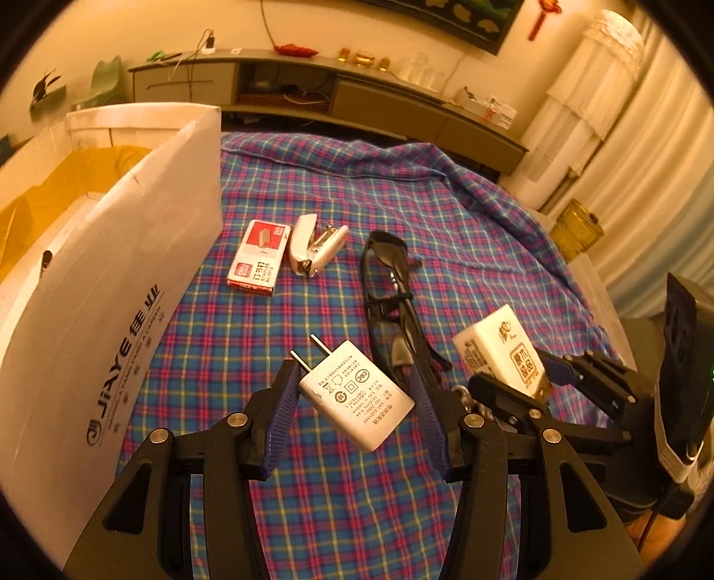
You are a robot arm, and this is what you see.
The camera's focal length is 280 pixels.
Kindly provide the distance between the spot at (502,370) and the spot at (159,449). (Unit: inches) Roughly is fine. Somewhere around 7 inches.
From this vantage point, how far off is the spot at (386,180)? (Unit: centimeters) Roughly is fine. The depth is 34 centimeters.
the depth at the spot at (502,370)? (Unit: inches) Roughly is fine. 6 inches or so.
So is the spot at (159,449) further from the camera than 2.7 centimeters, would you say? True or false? true
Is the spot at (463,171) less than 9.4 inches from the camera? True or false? false
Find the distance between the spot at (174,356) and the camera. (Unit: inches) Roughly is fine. Approximately 6 inches.
